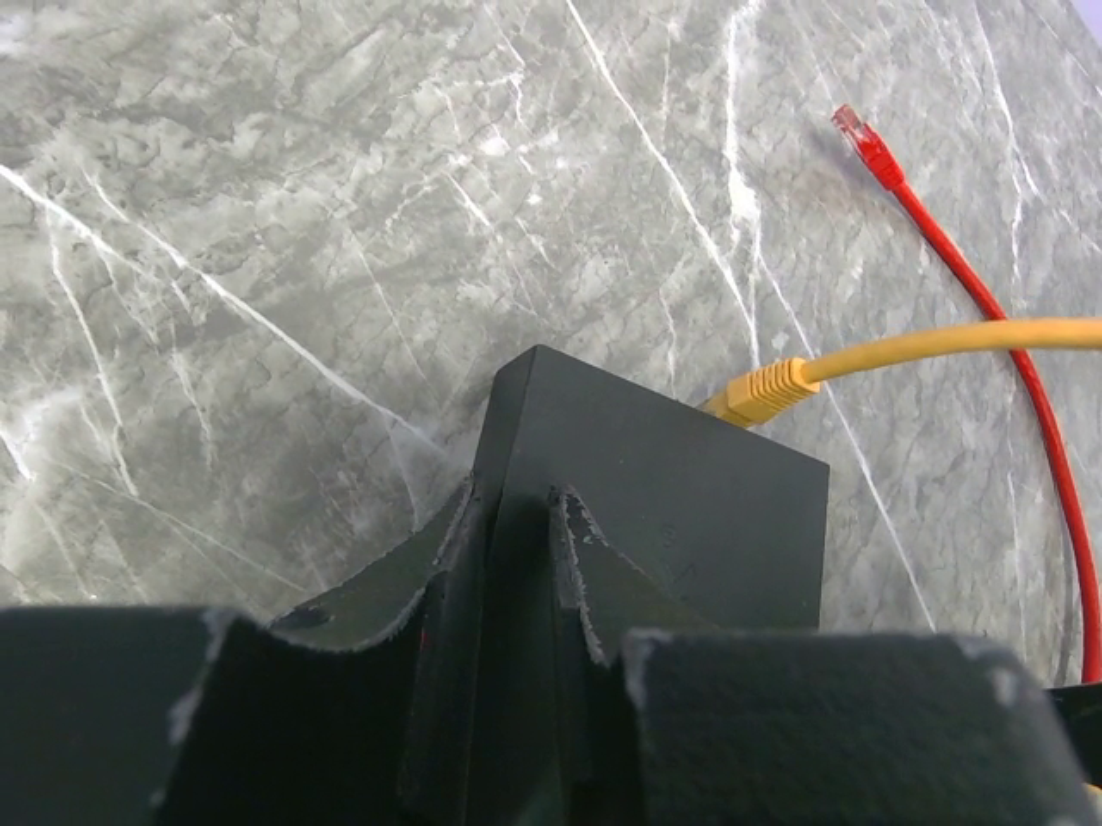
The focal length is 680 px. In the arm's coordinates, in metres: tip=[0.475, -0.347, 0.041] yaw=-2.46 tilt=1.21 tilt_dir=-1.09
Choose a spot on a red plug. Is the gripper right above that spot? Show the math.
Red plug: at (851, 124)
Going straight down, the gripper lands at: (521, 497)
Gap right in the image ≈ 0.141 m
Gap up in the image ≈ 0.158 m
Image right, in the arm's axes = (cos(yaw), sin(yaw)) = (cos(-2.46), sin(-2.46)) = (-0.777, -0.630)
Image up, in the arm's axes = (-sin(yaw), cos(yaw)) = (0.630, -0.777)
Move = gap right * image right + gap up * image up = 0.141 * (-0.777, -0.630) + 0.158 * (0.630, -0.777) = (-0.010, -0.212) m
Goal = tip + move = (0.475, -0.347) + (-0.010, -0.212) = (0.465, -0.559) m
Distance to move = sqrt((-0.010)^2 + (-0.212)^2) = 0.212 m
Lined up (within 0.02 m)? 0.212 >= 0.02, so no
